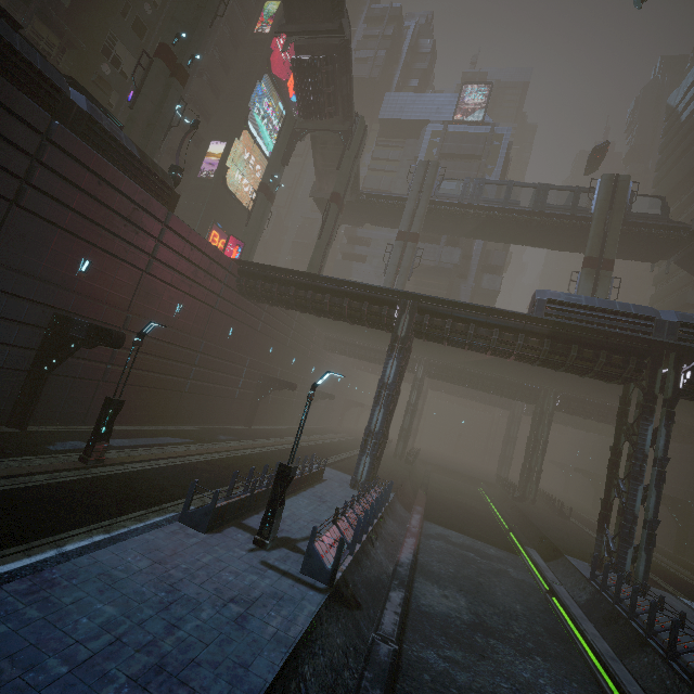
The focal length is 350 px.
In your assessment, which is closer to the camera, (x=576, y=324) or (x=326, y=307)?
(x=576, y=324)

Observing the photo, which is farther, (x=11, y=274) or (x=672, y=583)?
(x=672, y=583)

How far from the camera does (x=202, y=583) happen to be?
7.97m

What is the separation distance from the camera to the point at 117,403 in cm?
1308

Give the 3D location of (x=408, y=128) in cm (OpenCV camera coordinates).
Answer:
(1015, -3621, 5750)

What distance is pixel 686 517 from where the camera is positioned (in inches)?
1236

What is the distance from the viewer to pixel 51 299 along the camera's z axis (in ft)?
47.6

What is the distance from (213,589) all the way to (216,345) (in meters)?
19.8

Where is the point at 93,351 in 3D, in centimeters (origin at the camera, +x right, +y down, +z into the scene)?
(-1220, 24, 1672)

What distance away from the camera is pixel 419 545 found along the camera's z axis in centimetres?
1762

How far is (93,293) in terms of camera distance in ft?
53.4

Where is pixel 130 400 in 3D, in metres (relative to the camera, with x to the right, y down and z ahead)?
(-12.21, 3.03, 19.58)

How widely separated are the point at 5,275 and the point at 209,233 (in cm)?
2445

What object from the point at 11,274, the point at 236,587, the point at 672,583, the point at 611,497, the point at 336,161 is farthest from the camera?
the point at 336,161

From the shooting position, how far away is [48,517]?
8.74 m

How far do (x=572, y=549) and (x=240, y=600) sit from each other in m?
22.8

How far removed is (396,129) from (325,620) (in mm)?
66244

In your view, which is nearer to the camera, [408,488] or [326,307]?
[326,307]

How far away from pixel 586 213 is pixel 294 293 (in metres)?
28.6

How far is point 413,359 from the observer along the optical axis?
4059 centimetres

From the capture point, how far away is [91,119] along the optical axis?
588 inches

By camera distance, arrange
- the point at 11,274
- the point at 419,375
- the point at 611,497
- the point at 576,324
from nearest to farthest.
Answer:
the point at 11,274, the point at 576,324, the point at 611,497, the point at 419,375

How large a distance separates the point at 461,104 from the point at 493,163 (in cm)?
1370
